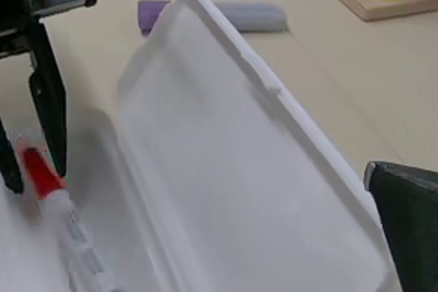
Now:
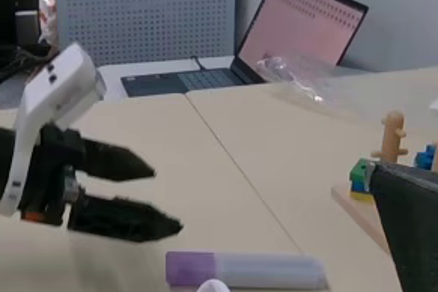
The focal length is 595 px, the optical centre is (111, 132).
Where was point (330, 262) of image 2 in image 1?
[290, 11]
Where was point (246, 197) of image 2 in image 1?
out of view
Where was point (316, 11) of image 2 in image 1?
out of view
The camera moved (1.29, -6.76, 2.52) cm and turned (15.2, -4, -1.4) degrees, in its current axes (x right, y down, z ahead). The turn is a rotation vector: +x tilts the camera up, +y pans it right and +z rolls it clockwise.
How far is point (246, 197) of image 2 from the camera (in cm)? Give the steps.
Match in image 1: out of view, so can't triangulate
Estimated depth ≈ 54.9 cm
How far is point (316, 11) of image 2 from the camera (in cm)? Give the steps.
Match in image 1: out of view, so can't triangulate
Estimated depth ≈ 104.9 cm
